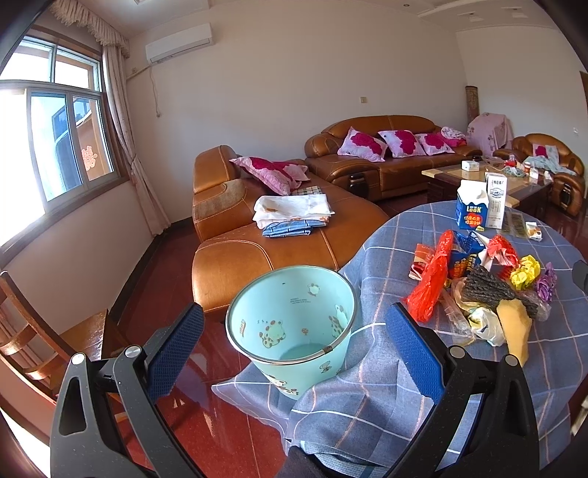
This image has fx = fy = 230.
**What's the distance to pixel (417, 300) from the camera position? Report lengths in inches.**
About 9.3 inches.

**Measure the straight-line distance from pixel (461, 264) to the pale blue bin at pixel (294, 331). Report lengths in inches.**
That's roughly 15.7 inches.

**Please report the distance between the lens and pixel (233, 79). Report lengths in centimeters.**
210.3 centimeters or so.

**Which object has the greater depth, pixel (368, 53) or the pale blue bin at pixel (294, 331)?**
Pixel (368, 53), by depth.

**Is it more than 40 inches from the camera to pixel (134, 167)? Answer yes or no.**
yes

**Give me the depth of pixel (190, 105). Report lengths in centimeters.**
Roughly 210.3 centimeters from the viewpoint.

